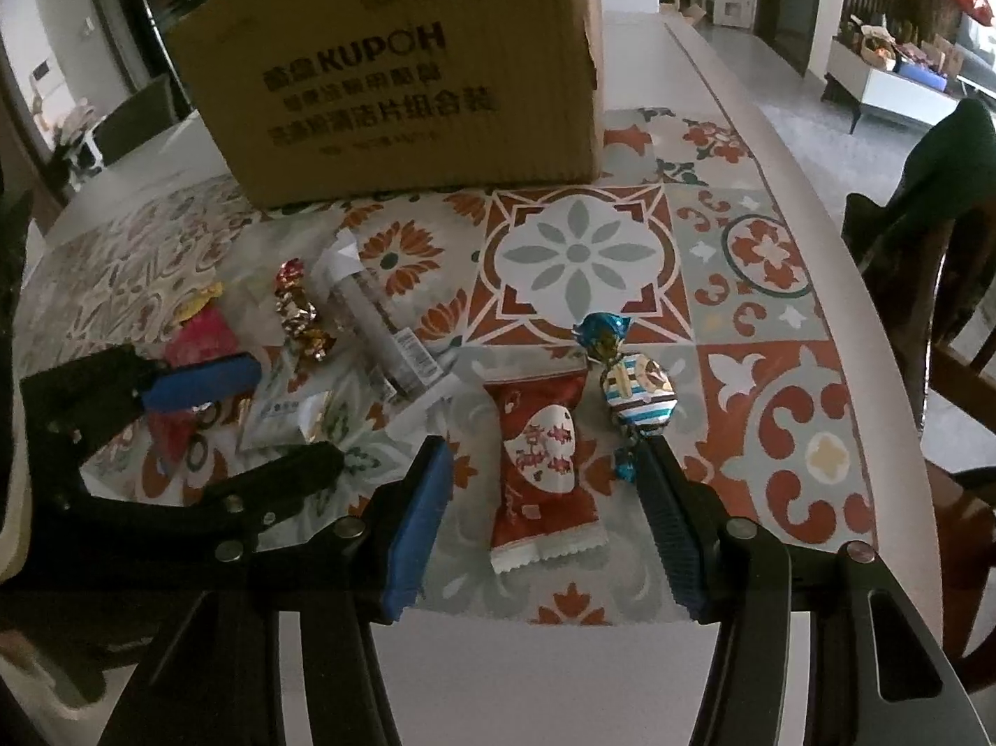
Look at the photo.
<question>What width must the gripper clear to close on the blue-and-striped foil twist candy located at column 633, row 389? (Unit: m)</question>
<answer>0.026 metres.</answer>
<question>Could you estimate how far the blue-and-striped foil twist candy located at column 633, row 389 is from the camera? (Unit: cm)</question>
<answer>13.2 centimetres.</answer>
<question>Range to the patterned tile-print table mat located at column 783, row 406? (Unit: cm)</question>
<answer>13.8 centimetres.</answer>
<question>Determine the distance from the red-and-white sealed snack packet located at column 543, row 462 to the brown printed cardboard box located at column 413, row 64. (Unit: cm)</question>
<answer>16.9 centimetres.</answer>
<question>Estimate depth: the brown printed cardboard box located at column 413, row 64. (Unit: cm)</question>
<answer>15.8 centimetres.</answer>
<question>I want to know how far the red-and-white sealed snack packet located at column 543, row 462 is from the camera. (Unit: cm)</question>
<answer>11.9 centimetres.</answer>
